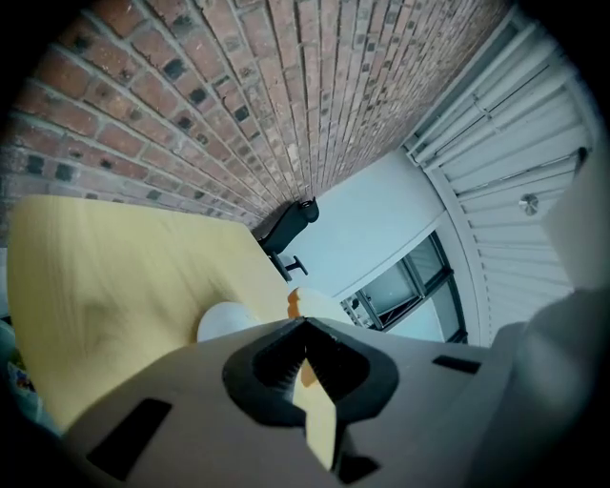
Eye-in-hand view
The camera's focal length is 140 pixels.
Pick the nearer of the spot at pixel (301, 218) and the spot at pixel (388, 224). The spot at pixel (301, 218) is closer to the camera.
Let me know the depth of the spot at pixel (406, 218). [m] I'd estimate 1.56 m.
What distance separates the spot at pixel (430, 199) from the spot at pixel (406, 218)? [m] About 0.52 m apart.
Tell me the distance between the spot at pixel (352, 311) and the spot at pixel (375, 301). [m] roughly 0.39 m
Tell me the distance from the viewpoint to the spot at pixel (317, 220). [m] The camera is 1.62 m from the spot at pixel (317, 220).
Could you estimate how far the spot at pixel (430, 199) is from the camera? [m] 1.54 m.
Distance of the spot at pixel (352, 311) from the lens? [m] It's roughly 1.99 m from the lens.
